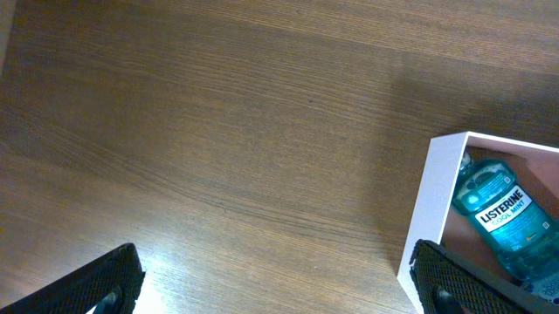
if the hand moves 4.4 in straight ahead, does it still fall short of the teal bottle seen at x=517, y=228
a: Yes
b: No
a
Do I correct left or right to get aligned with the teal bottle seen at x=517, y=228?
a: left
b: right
b
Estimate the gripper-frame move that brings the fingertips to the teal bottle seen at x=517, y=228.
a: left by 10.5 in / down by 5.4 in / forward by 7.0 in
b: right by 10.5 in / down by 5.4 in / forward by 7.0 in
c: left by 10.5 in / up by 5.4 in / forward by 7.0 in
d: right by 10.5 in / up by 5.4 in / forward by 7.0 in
b
